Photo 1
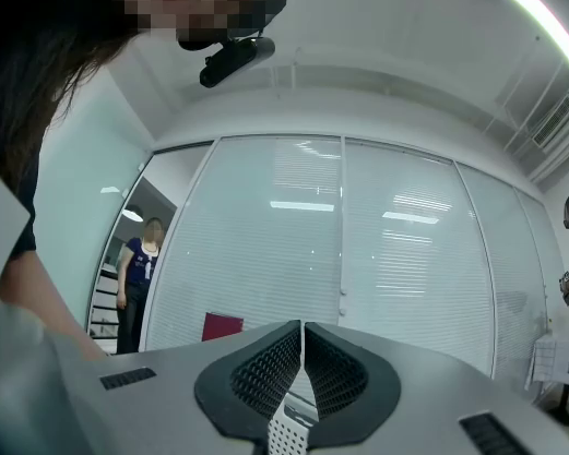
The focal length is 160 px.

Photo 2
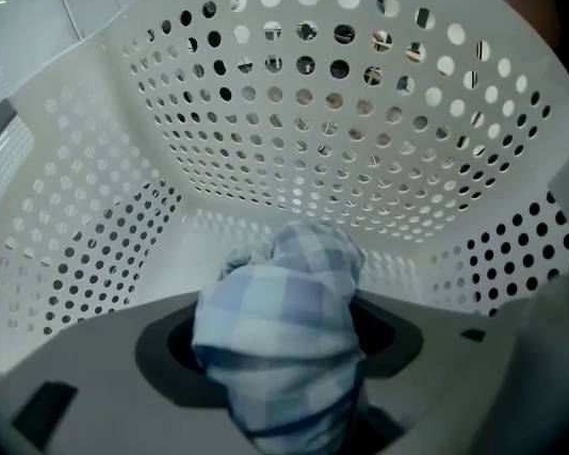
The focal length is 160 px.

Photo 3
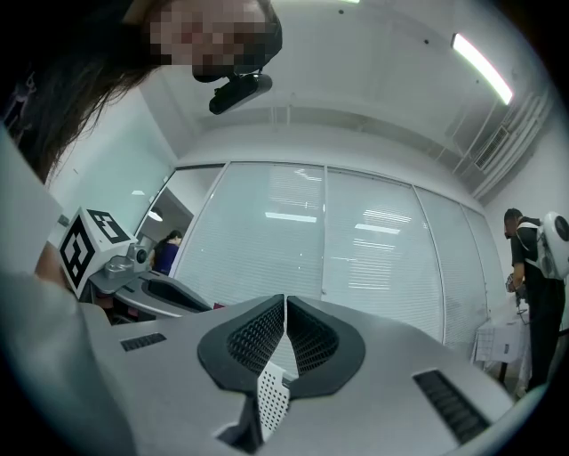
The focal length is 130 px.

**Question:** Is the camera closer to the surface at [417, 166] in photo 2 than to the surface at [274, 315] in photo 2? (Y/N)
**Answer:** N

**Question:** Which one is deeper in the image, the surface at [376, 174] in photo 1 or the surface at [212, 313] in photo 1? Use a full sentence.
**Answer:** Out of the surface at [212, 313] in photo 1 and the surface at [376, 174] in photo 1, the one further from the camera is the surface at [376, 174] in photo 1.

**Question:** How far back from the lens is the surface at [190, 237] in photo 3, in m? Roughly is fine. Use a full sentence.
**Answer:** Measured from the camera, the surface at [190, 237] in photo 3 is 1.0 meters away.

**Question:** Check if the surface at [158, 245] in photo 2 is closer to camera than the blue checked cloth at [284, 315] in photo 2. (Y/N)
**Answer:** N

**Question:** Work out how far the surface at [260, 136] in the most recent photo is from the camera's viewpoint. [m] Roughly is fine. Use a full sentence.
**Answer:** The camera's distance to the surface at [260, 136] in the most recent photo comes out to 1.7 meters.

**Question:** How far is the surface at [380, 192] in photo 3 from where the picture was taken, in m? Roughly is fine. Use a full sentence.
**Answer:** The camera sees the surface at [380, 192] in photo 3 at a depth of 1.2 meters.

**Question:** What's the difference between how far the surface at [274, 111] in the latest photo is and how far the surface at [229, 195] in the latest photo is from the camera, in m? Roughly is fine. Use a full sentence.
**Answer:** Seen from the camera, the surface at [274, 111] in the latest photo lies further off than the surface at [229, 195] in the latest photo by about 0.3 meters.

